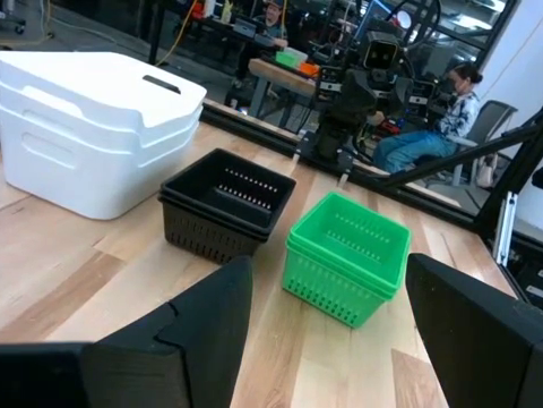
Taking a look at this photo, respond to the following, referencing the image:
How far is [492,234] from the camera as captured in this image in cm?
75.3

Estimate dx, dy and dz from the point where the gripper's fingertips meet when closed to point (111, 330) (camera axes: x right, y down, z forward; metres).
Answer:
(-0.137, 0.074, 0.171)

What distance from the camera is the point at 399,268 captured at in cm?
37.3

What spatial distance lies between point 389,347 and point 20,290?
1.070ft

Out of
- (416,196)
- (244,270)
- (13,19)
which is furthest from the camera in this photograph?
(13,19)

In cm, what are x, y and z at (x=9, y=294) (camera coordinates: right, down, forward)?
(-19.2, 6.6, 28.0)

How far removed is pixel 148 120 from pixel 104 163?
0.07m

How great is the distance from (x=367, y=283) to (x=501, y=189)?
0.57 metres

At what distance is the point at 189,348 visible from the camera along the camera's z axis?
0.06 metres

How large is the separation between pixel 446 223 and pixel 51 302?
71.1 cm

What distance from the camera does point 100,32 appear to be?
421.2cm

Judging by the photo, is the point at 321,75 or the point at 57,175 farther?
the point at 321,75

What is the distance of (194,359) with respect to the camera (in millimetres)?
64

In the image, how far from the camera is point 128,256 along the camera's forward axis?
13.96 inches

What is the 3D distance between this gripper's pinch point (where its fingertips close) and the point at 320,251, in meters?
0.24

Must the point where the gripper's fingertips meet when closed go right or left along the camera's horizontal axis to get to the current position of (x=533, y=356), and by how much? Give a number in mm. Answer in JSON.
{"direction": "right", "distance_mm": 23}

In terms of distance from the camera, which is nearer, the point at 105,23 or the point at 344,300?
the point at 344,300

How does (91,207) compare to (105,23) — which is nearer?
(91,207)

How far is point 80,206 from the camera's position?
0.38 metres

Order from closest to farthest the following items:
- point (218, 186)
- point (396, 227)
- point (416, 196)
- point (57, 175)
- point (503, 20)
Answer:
point (57, 175) → point (396, 227) → point (218, 186) → point (416, 196) → point (503, 20)

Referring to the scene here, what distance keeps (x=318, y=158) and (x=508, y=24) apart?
421.8 centimetres

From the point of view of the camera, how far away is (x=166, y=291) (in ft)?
1.09

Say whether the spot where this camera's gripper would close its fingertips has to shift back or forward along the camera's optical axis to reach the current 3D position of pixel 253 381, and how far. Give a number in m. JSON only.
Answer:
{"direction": "forward", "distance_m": 0.170}

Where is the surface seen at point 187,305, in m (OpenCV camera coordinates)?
(-0.017, 0.020, 0.073)

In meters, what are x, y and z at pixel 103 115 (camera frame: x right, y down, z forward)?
(-0.146, -0.078, 0.330)

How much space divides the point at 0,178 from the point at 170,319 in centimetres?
42.2

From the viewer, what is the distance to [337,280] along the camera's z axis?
0.35m
